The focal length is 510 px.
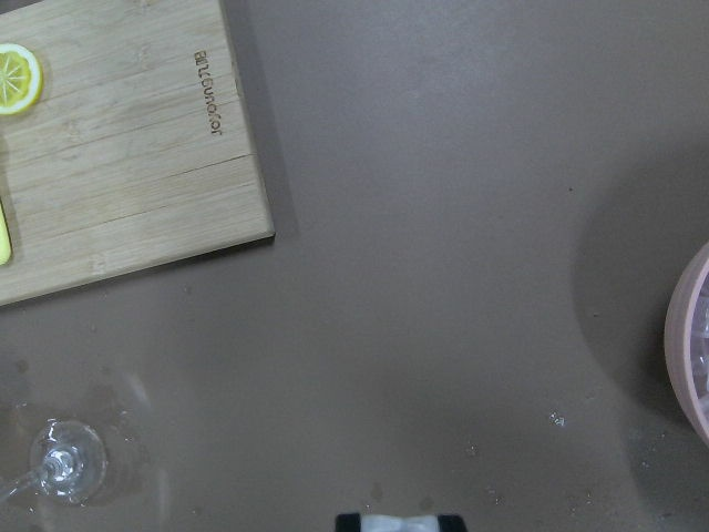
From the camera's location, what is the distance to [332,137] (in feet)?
1.340

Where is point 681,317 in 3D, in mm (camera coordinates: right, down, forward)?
(186, 30, 291)

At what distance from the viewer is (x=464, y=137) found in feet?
1.298

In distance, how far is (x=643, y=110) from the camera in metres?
0.380

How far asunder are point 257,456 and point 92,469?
142 millimetres

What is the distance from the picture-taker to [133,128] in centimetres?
41.3

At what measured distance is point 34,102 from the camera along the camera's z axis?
423 mm

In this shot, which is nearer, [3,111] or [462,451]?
[462,451]

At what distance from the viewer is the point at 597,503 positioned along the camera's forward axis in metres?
0.372

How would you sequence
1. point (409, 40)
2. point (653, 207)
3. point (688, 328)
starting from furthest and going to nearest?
point (409, 40)
point (653, 207)
point (688, 328)

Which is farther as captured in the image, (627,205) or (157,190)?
(157,190)

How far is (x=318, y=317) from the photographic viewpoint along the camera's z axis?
0.404 meters

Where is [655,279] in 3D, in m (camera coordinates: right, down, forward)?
(0.219, 0.011, 0.374)

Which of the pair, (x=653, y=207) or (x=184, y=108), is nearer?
(x=653, y=207)

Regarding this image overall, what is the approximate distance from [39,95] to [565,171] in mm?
427

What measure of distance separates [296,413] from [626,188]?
0.994 ft

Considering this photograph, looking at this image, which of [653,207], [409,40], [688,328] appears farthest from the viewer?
[409,40]

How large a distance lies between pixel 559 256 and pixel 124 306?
0.349m

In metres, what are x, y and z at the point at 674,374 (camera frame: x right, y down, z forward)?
(0.191, 0.066, 0.306)

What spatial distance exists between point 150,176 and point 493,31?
0.293 meters

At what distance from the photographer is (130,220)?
410mm

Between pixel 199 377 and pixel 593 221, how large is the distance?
32.8 centimetres

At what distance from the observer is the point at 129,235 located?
0.410 meters
